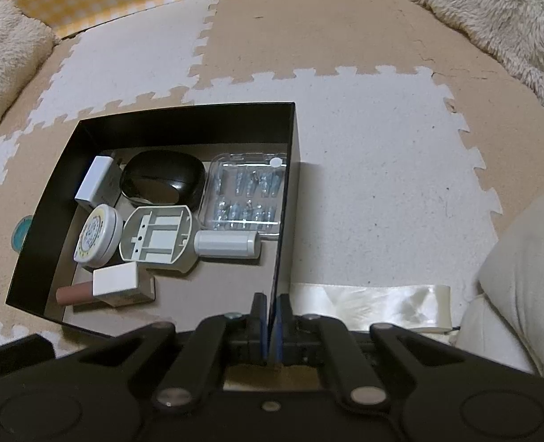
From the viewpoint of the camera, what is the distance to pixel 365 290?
0.224 meters

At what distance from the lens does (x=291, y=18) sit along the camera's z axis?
0.412 m

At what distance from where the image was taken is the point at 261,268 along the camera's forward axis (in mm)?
242

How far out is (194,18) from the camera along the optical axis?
45.1cm

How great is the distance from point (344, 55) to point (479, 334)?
330mm

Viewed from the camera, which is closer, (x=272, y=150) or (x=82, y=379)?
(x=82, y=379)

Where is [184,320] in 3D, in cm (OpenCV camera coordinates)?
(-6.4, 7.3, 23.0)

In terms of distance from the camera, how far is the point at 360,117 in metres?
0.304

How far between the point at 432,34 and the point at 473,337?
1.302 feet

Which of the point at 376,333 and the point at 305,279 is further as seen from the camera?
the point at 305,279

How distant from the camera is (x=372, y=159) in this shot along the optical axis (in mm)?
279

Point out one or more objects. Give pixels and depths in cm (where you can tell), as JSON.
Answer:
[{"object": "clear blister pack", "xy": [247, 190]}, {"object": "black mouse", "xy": [163, 178], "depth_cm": 25.8}, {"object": "black box", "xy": [178, 120], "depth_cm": 25.4}, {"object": "white cap", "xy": [106, 288], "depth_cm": 21.5}, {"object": "clear wrapper", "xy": [369, 307]}]

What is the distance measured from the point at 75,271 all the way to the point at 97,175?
0.089m

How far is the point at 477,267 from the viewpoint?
8.70 inches

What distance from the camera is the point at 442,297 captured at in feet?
0.681

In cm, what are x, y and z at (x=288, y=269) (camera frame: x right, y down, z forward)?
(1.1, 3.1, 21.5)

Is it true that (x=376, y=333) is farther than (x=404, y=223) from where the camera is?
No
